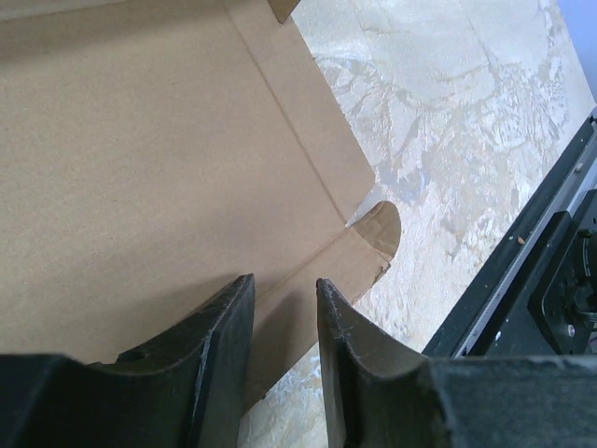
Is the cardboard near <183, 156> on the left or right of the gripper as seen in the photo? Answer in a sentence.
The side of the gripper that the cardboard near <183, 156> is on is the left.
What advance is still needed to bring the fingertips level with the cardboard near <183, 156>? Answer in a sentence.
The approach-axis offset between the TCP and the cardboard near <183, 156> is 1.5 in.
